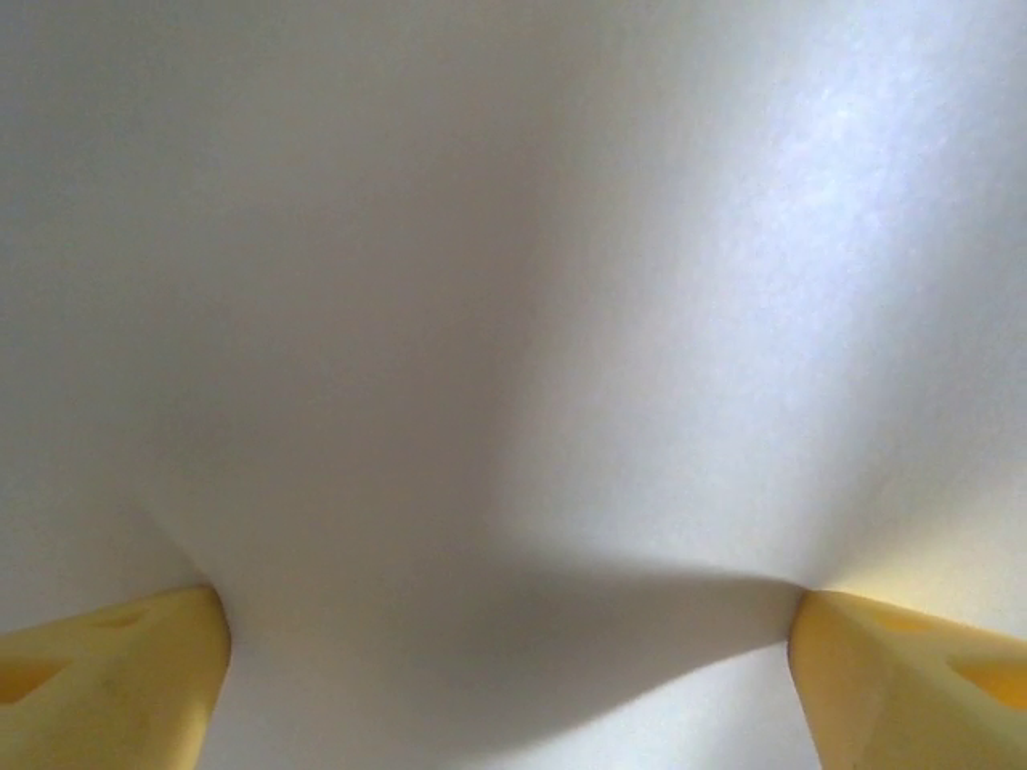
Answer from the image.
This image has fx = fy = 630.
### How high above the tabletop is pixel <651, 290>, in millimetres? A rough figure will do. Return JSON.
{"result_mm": 0}

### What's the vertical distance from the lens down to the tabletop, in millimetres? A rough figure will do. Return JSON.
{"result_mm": 63}

